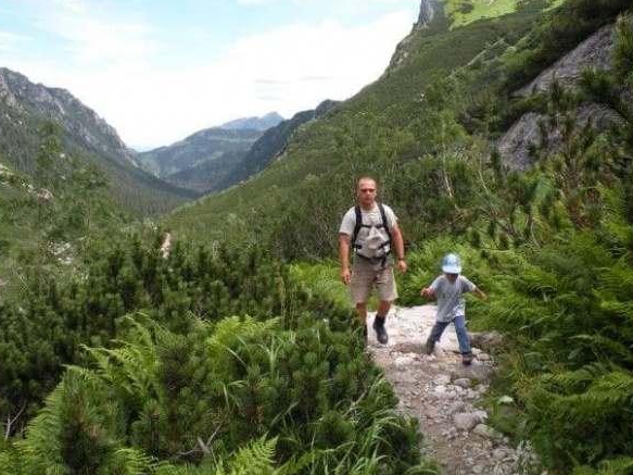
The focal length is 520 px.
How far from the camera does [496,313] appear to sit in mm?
5214

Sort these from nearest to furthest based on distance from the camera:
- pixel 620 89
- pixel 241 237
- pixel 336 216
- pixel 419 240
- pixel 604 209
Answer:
pixel 620 89 < pixel 604 209 < pixel 419 240 < pixel 336 216 < pixel 241 237

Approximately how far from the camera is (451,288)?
590cm

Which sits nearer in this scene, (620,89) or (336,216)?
(620,89)

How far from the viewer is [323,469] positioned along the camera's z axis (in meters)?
3.09

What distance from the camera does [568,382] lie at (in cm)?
324

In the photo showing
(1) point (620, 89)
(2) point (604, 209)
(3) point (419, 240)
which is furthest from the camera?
(3) point (419, 240)

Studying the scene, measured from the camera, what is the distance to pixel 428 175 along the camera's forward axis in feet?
49.4

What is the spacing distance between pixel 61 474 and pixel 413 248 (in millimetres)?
10473

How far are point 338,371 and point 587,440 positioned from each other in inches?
61.1

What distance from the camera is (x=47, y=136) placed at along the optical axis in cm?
1651

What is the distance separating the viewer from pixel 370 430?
3.33 metres

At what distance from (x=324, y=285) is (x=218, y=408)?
5.74 m

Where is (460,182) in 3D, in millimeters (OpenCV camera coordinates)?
(2194, -841, 7794)

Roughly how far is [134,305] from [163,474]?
3.39 metres

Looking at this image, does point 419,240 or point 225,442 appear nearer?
point 225,442

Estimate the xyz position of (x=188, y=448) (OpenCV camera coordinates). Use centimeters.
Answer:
(-70, 115, 283)

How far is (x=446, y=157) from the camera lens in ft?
46.8

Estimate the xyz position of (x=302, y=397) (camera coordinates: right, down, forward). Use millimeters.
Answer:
(-87, 991, 3213)

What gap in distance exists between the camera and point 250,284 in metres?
5.93

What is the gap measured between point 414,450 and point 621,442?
3.91 ft

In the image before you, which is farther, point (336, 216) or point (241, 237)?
point (241, 237)

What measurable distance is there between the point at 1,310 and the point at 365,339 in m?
4.23
